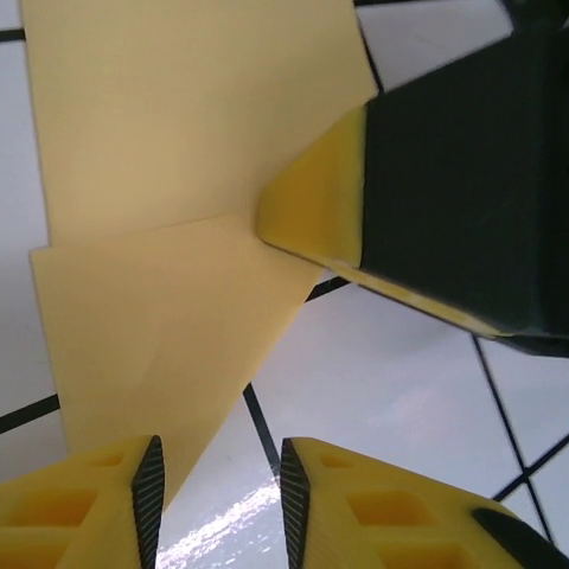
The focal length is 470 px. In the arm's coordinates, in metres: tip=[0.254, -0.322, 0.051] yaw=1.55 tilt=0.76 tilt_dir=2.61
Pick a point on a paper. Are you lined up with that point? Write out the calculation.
Paper: at (164, 320)
Going straight down, the gripper lands at: (159, 434)
Error right in the picture ≈ 0.001 m
Error up in the picture ≈ 0.032 m
Picture right, in the arm's axes = (cos(yaw), sin(yaw)) = (cos(1.55), sin(1.55)) = (0.021, 1.000)
Picture up, in the arm's axes = (-sin(yaw), cos(yaw)) = (-1.000, 0.021)
Move = error right × picture right + error up × picture up = 0.001 × (0.021, 1.000) + 0.032 × (-1.000, 0.021) = (-0.032, 0.002) m
Goal = tip + move = (0.254, -0.322) + (-0.032, 0.002) = (0.222, -0.320) m
Length of the move = √((-0.032)² + 0.002²) = 0.032 m
Lined up (within 0.02 m)? 0.032 ≥ 0.02, so no
